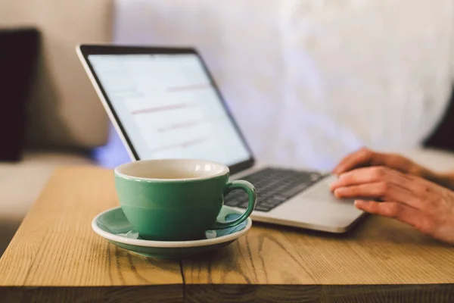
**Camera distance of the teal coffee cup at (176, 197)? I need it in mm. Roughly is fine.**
That's 690 millimeters.

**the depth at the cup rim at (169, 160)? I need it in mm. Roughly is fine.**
I'd estimate 757 millimeters.

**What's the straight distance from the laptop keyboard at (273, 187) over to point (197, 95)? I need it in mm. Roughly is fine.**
I'd say 209 millimeters.

